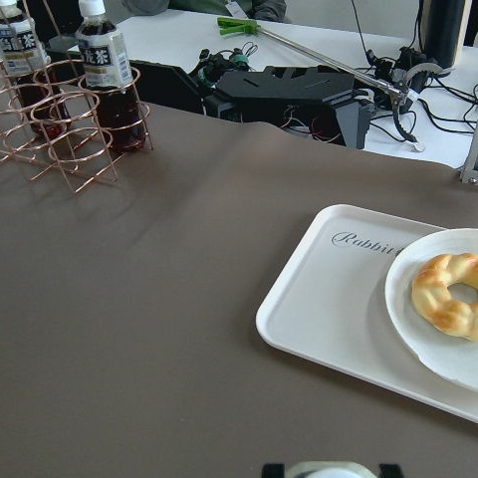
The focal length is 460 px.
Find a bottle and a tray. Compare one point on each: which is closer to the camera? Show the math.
Bottle: pixel (102, 44), depth ≈ 61.3 cm
Tray: pixel (323, 313), depth ≈ 48.3 cm
Compare the depths: 48.3 < 61.3
Answer: tray
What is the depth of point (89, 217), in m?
0.619
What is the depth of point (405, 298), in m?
0.484
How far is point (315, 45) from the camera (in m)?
1.252
